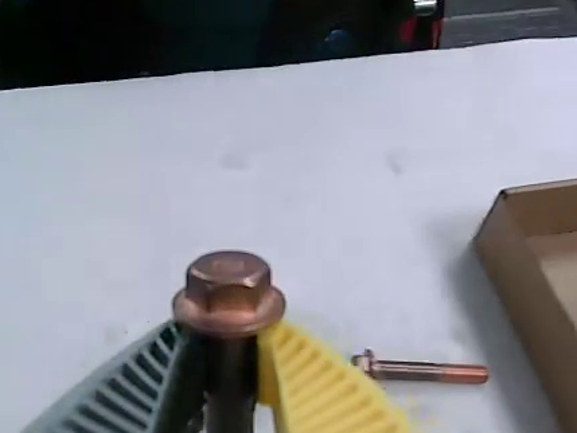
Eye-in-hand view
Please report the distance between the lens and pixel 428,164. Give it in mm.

I'd estimate 424 mm.

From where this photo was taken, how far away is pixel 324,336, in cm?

Somewhere near 33.8 cm.

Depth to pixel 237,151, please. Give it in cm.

About 42.0 cm.

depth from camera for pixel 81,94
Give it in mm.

448 mm.

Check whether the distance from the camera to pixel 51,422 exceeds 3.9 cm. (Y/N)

Y

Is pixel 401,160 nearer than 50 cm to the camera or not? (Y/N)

Y

